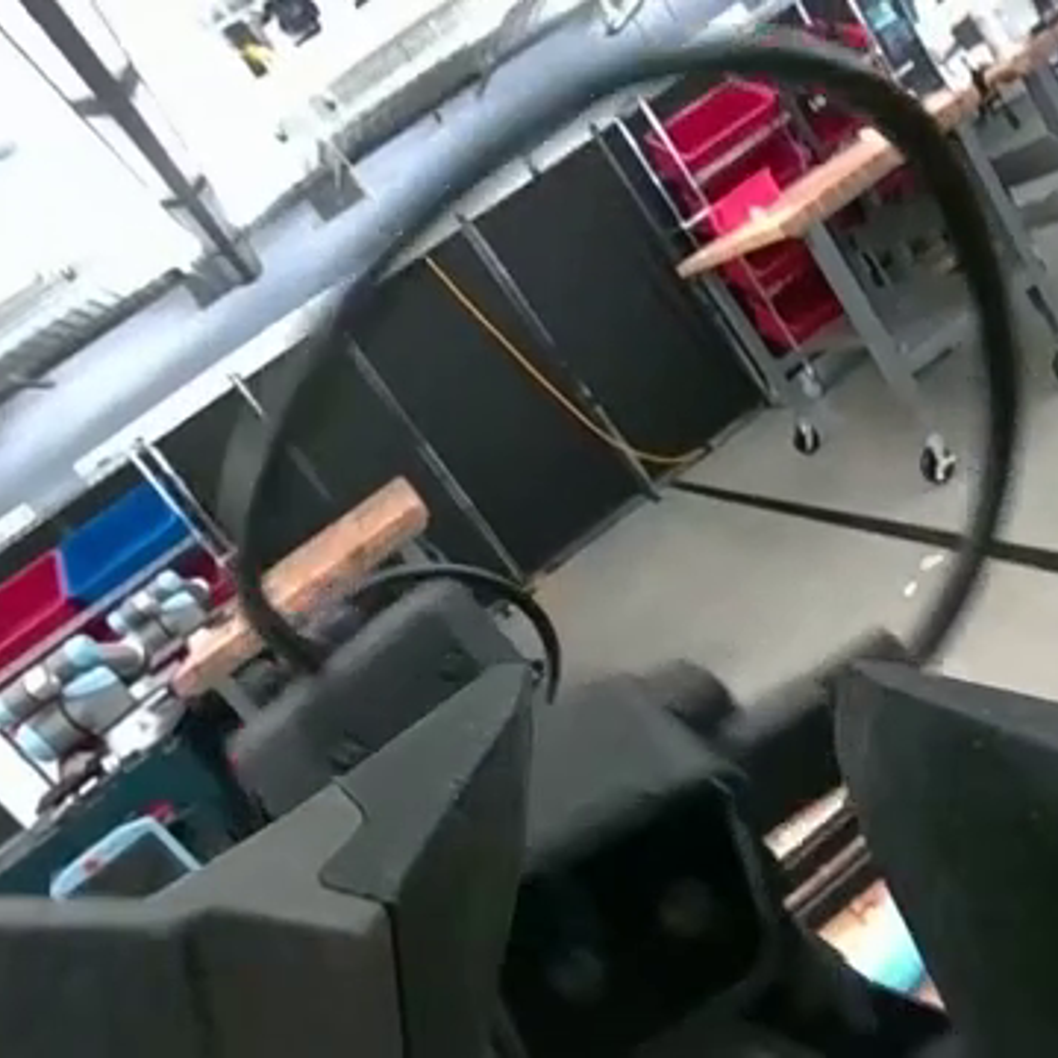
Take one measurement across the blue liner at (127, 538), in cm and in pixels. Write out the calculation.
Physical size ~ 52.7 cm
Edge pixels: (66, 583), (168, 508)
Apparent size = sqrt((168 - 66)**2 + (583 - 508)**2) = 127 px
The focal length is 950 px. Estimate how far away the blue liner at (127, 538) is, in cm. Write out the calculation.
Distance = focal length * physical size / apparent size = 950 * 52.7 / 127 = 394.2 cm
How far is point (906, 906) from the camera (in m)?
0.09
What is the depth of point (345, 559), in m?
2.49
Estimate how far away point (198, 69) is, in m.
4.05
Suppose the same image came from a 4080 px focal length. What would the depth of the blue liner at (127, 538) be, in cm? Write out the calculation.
Distance = focal length * physical size / apparent size = 4080 * 52.7 / 127 = 1693.0 cm
